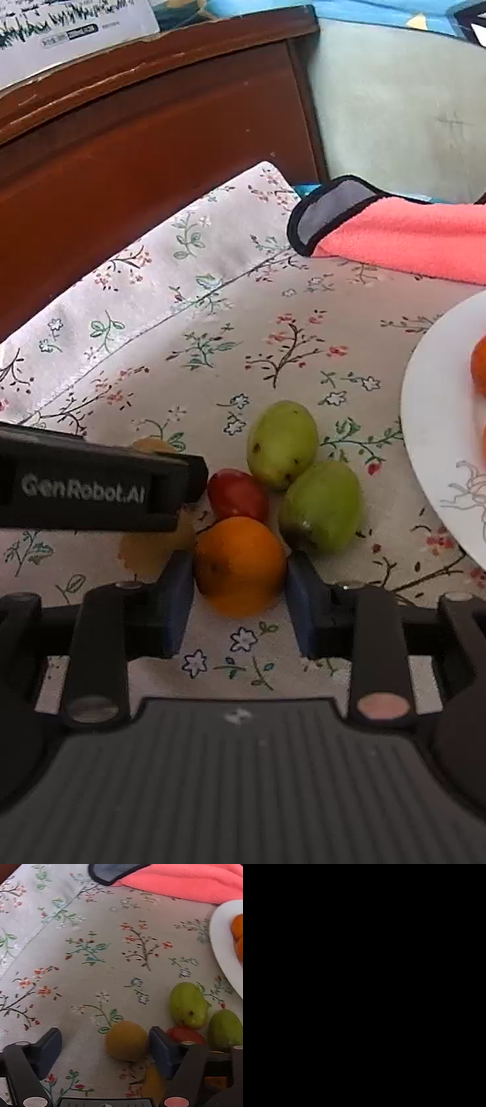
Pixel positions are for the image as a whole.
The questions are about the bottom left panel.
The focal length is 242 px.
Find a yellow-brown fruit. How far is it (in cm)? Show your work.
Pixel: (127, 1041)
Edges: (125, 1061), (127, 1020)
Size in pixels = √((127 - 125)² + (1061 - 1020)²) = 41 px
Actual size ≈ 2.7 cm
Depth = focal length · actual size / size in pixels = 242 · 2.7 / 41 = 15.9 cm
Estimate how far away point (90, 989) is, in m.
0.193
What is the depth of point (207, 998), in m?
0.193
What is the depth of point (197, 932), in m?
0.249
